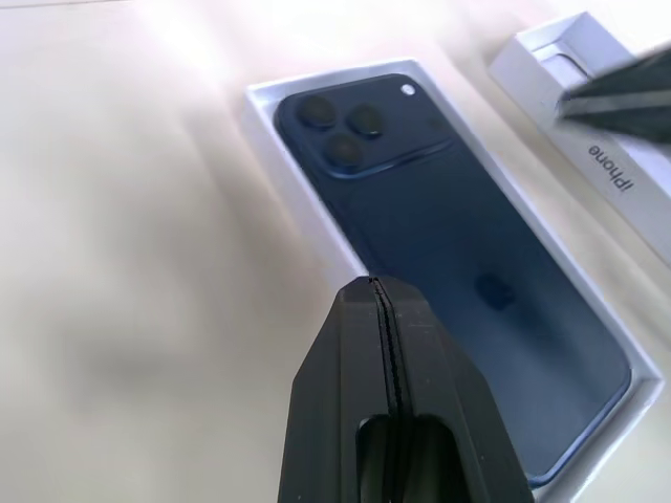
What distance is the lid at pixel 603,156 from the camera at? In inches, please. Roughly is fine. 9 inches
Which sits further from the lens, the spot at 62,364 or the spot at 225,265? the spot at 225,265
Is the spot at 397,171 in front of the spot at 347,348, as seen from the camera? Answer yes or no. no
